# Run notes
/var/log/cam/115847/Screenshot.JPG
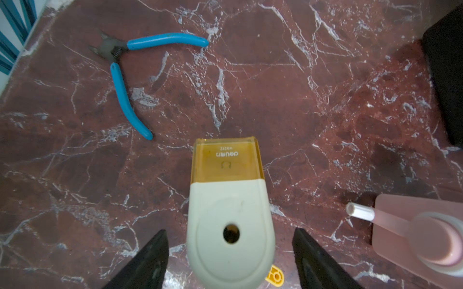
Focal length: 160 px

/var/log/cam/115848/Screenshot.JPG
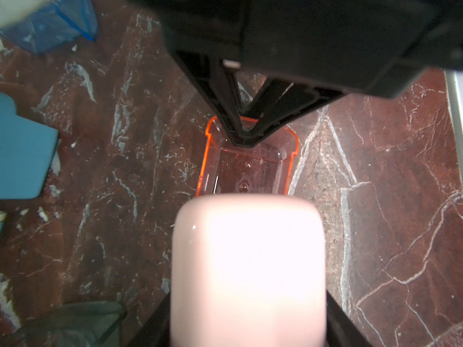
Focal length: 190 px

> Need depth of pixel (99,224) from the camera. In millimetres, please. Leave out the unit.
150
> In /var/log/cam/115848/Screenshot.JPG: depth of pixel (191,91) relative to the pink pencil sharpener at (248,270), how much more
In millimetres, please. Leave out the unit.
95
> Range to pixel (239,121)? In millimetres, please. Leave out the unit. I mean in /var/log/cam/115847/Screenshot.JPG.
177
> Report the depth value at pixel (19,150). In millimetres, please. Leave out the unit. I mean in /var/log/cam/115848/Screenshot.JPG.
134
